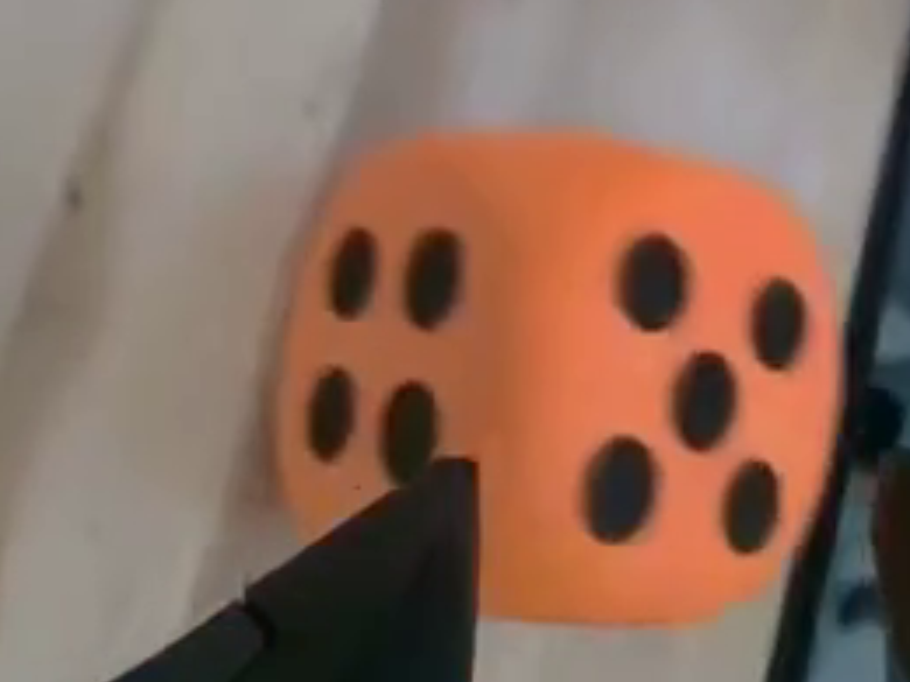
* **the orange die camera range:** 16.8 cm
* **the orange die width:** 10.2 cm
